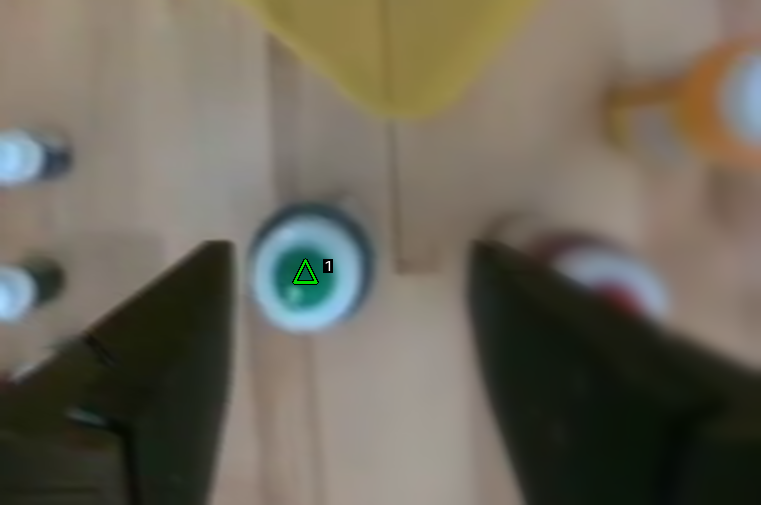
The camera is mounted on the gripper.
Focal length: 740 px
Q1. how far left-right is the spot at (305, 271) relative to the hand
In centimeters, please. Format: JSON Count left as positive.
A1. {"left_cm": 0.8}

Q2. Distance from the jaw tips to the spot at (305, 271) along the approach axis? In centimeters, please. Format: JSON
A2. {"value_cm": 6.2}

